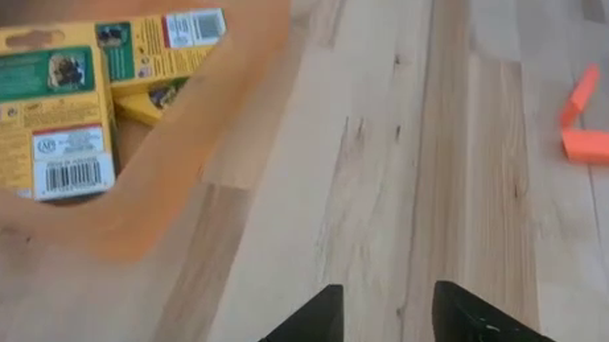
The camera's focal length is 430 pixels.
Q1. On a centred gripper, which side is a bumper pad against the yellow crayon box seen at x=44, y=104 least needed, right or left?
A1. right

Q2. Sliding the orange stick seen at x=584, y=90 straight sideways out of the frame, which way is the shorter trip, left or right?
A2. right

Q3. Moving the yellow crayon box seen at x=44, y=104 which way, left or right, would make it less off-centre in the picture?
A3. right

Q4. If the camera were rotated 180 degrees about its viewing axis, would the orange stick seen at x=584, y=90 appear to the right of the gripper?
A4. no

